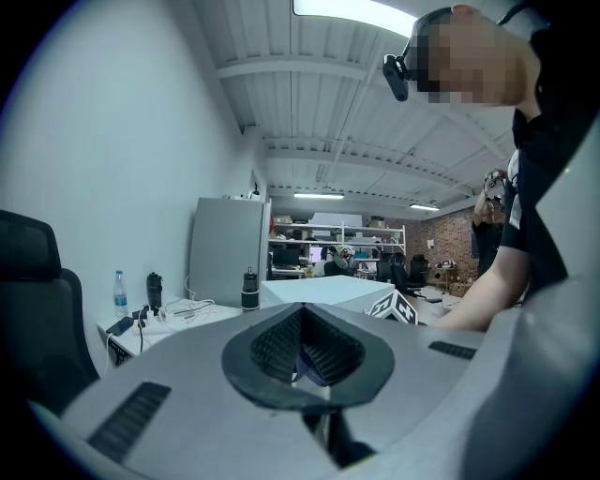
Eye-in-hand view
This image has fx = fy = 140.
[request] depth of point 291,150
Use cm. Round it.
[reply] 225
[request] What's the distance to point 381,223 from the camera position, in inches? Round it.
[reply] 143
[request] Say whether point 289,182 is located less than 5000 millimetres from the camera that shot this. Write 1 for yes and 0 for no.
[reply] 1
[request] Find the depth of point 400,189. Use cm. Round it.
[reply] 329
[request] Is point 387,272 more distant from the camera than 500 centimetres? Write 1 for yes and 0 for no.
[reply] 0
